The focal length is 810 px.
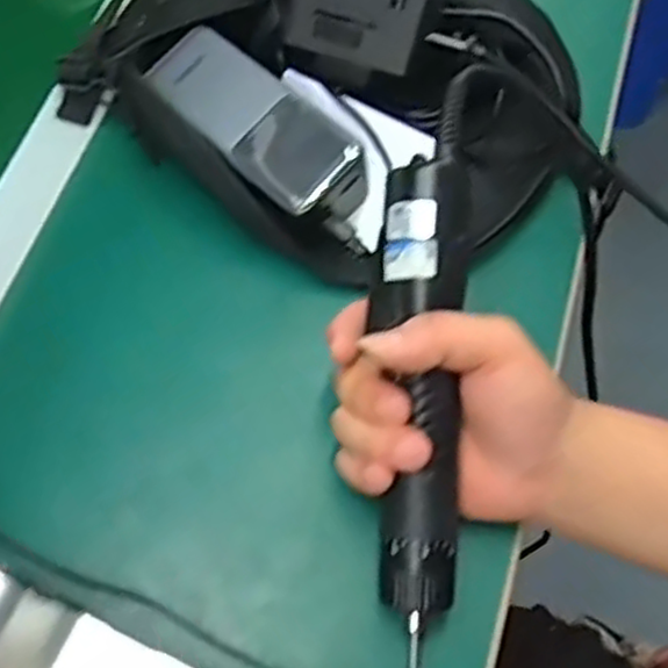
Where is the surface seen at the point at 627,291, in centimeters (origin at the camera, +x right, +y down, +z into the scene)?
(49.9, -7.4, 142.4)

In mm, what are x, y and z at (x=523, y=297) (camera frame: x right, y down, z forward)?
(110, -21, 484)

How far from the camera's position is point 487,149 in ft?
1.562

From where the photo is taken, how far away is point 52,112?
0.495m

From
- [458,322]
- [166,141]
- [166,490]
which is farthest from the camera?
[166,141]

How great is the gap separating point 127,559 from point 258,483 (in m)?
0.073

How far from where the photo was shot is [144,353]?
43.4cm

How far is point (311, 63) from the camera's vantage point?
0.479 metres

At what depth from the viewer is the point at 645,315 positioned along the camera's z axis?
1.417 metres

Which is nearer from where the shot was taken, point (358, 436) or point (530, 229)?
point (358, 436)

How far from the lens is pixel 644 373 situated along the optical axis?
1.461m

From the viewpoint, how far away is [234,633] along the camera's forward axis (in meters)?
0.374

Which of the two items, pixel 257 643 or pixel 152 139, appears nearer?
pixel 257 643

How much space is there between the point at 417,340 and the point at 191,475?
14.4 cm

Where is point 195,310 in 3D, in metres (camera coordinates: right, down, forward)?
(-0.077, -0.013, 0.445)

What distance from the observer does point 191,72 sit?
449 mm

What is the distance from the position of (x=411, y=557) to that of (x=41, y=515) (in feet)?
0.591

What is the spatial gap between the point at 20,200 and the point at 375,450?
0.865ft

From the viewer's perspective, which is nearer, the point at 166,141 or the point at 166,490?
the point at 166,490

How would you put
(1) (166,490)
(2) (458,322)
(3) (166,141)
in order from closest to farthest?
1. (2) (458,322)
2. (1) (166,490)
3. (3) (166,141)

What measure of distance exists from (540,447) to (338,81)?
0.248 metres

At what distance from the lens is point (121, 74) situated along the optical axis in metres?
0.467

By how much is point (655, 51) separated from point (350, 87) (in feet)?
3.739
